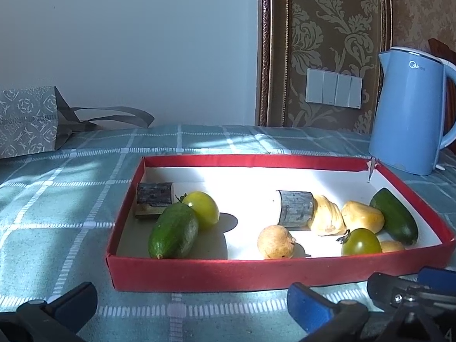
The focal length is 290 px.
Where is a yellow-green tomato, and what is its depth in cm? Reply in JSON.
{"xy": [201, 209], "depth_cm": 24.3}
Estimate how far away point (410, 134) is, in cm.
39.8
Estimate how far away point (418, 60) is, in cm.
33.6
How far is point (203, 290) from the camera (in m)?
0.20
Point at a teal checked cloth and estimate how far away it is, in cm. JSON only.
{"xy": [7, 240], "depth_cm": 24.6}
